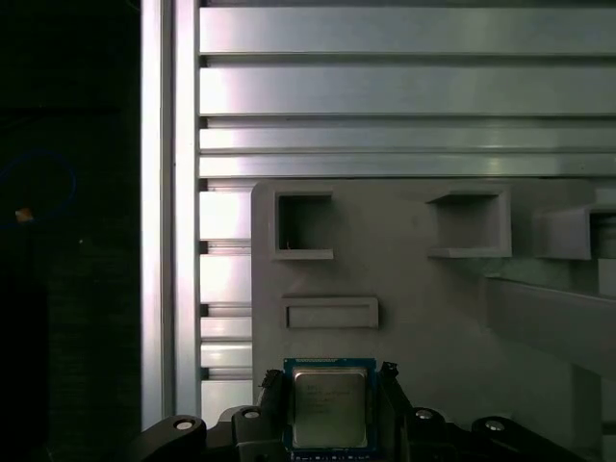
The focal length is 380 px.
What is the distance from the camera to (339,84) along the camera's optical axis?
24.5 centimetres

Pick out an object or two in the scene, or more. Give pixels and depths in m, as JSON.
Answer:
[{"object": "cpu", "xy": [329, 409], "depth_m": 0.144}, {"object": "grey tray", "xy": [414, 308], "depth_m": 0.236}]

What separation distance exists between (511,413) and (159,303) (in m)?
0.232

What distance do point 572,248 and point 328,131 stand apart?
156 millimetres

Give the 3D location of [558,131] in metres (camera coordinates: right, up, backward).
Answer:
(0.165, 0.069, -0.246)

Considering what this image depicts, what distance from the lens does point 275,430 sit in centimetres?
10.4

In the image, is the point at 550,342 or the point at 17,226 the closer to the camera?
the point at 550,342

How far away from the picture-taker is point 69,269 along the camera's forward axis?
1.082 m

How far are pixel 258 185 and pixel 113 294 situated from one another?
1009 mm

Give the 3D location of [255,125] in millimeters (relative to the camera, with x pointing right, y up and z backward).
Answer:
(-33, 72, -247)

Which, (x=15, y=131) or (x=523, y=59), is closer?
(x=523, y=59)

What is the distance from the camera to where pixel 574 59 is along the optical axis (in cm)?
24.8

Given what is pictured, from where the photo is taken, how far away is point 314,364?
0.151 meters

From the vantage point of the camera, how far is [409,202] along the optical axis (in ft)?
0.779

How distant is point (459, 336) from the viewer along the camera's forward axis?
236mm

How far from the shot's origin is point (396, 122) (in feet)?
0.808

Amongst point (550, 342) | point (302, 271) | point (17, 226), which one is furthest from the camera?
point (17, 226)

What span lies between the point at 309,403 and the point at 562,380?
187mm
